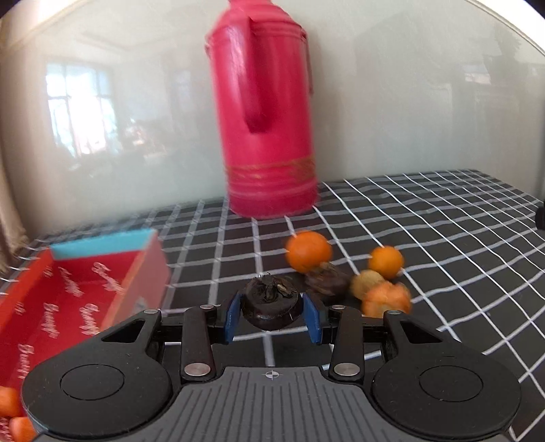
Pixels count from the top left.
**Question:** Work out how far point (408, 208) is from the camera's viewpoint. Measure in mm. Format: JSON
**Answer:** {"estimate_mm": 345}

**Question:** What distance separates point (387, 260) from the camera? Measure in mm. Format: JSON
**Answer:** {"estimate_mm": 206}

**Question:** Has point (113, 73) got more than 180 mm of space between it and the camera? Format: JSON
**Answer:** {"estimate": true}

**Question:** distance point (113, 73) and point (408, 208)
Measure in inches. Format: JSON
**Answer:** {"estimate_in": 23.0}

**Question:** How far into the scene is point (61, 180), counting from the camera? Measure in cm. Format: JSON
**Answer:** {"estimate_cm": 41.9}

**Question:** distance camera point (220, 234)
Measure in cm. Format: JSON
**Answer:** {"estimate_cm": 33.5}

